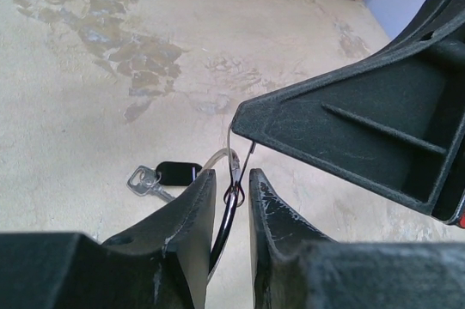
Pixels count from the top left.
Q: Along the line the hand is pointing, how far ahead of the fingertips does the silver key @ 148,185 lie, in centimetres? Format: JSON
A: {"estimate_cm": 7.1}
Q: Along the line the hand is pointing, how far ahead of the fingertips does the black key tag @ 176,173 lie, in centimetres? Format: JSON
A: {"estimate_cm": 8.7}
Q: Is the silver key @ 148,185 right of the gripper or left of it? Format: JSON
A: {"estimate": "left"}
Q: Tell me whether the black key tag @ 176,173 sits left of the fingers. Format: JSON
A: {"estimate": true}
